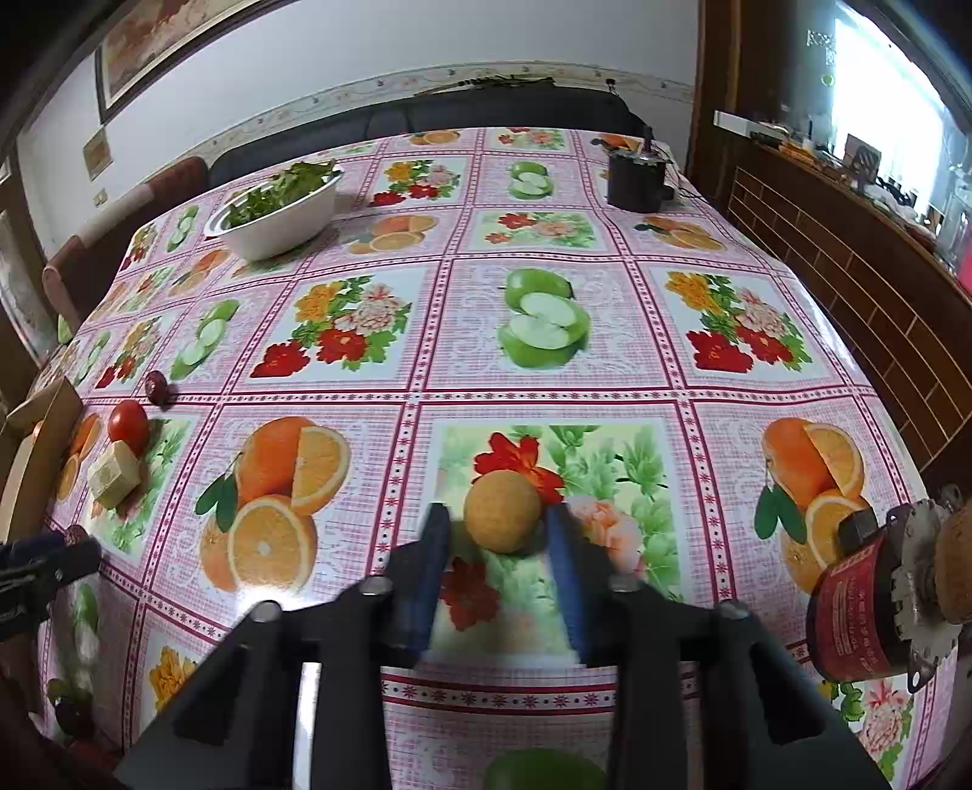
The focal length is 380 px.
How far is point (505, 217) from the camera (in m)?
0.295
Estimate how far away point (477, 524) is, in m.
0.116
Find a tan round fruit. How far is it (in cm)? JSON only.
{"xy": [501, 511], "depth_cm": 11.3}
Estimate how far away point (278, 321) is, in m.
0.216
